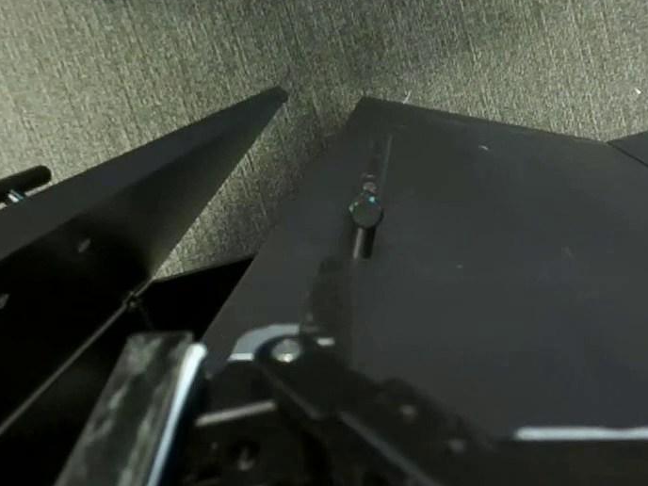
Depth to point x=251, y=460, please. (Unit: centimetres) About 11.9 centimetres
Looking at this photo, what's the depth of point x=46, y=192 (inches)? About 13.2 inches
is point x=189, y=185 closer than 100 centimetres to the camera Yep
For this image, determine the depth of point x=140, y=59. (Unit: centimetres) About 96.7 centimetres
